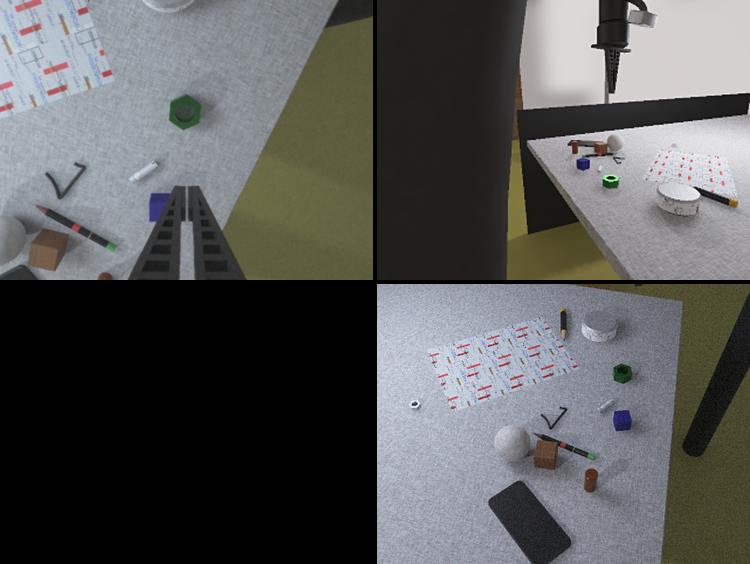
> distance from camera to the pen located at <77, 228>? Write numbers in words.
forty centimetres
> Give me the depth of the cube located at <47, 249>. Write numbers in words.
thirty-eight centimetres
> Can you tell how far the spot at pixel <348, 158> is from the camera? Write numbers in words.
one hundred eleven centimetres
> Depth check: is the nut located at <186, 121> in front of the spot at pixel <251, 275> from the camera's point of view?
yes
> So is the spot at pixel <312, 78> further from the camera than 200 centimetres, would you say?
no
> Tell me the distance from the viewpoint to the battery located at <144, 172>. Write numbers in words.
thirty-eight centimetres
